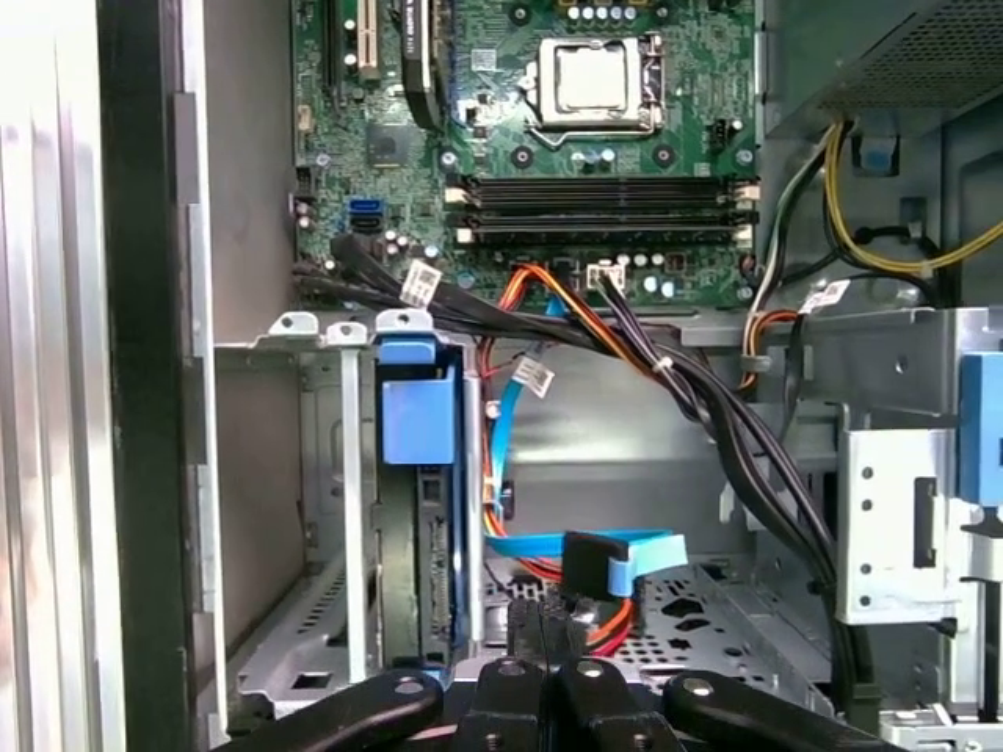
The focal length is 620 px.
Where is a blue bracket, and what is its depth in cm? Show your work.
Pixel: (980, 379)
Edges: (980, 353), (980, 505)
Span in the image = 505 - 353 = 152 px
Actual span ~ 4.5 cm
Depth = focal length * actual span / span in the image = 620 * 4.5 / 152 = 18.4 cm
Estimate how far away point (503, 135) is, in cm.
32.6
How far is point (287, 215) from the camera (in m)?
0.319
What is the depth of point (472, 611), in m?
0.206
